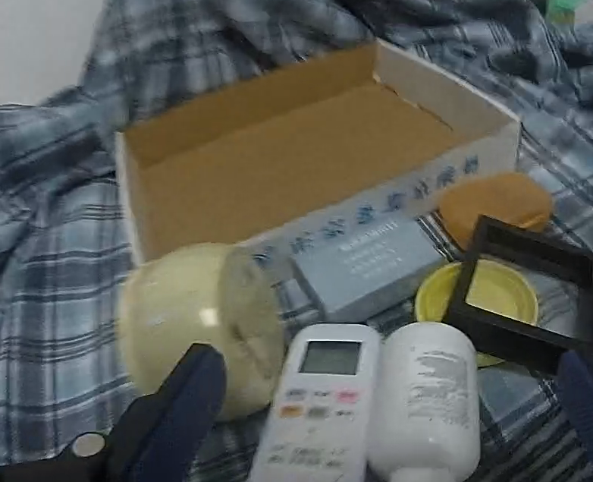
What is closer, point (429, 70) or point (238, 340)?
point (238, 340)

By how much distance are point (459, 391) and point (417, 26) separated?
14.14 inches

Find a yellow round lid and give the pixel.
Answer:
(437,297)

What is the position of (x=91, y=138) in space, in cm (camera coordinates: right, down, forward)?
(-18.0, -8.4, 36.8)

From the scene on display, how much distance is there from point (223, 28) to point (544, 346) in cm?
32.8

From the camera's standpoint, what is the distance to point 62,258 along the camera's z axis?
289mm

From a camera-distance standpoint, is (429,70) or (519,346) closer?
(519,346)

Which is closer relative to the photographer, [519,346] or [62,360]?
[519,346]

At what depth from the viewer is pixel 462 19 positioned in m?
0.392

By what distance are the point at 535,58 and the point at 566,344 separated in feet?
0.917

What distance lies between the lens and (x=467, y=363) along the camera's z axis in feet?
0.521

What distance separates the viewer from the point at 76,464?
71 mm

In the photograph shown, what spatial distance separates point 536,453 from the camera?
0.472 ft

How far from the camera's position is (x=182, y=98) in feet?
1.185

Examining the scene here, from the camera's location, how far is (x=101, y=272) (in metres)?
0.291

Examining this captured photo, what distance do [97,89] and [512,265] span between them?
313mm

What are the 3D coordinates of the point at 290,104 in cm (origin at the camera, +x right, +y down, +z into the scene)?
(-0.7, -11.7, 39.3)

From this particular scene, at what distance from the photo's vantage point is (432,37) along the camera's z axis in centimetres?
39.0
